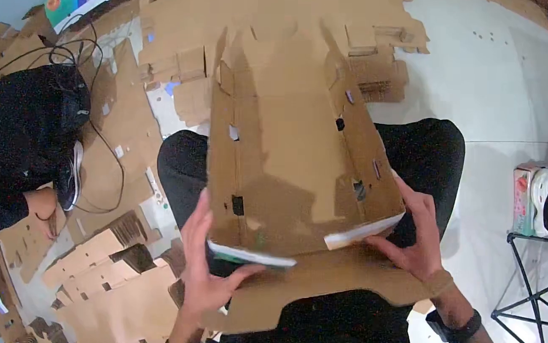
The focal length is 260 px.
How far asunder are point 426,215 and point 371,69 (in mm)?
482

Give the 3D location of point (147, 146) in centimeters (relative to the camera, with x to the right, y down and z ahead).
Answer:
(-40.6, -9.4, 76.8)

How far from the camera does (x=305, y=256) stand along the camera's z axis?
382 mm

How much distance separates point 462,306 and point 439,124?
1.242ft

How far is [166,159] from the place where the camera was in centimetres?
52.9

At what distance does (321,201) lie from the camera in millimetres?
496

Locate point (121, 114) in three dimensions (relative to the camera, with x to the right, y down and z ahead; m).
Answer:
(-0.512, -0.212, 0.759)

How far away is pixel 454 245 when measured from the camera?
72.8 cm

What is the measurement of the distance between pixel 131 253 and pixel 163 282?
5.63 inches

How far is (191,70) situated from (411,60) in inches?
25.70

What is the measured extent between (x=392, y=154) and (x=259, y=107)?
0.323m

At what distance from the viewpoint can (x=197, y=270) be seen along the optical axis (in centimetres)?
31.1

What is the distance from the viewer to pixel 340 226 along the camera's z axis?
0.466m

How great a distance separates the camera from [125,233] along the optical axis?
69.6 cm

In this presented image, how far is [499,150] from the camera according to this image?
0.644 m

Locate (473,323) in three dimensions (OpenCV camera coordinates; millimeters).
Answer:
(329, 232, 274)

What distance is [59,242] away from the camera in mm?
808
